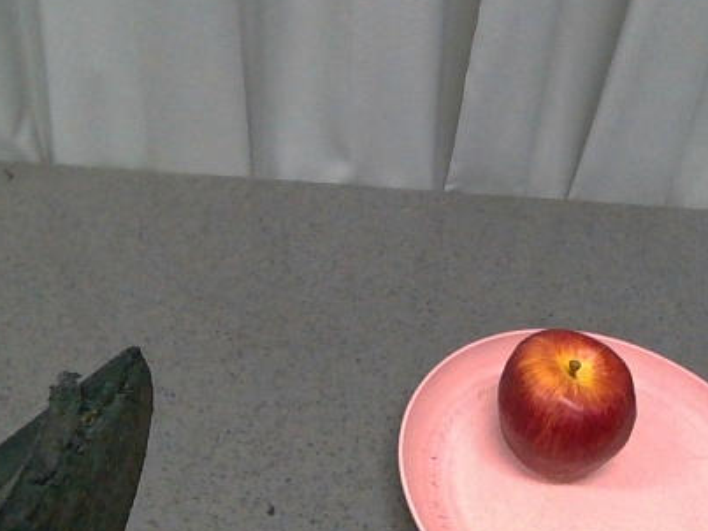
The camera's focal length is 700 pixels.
Which way should the gripper drift, left or right, to steer clear of the apple?
Answer: Left.
Sorting detections by x ascending, would the apple come after or before an object sitting exactly at the image centre?
Answer: After.
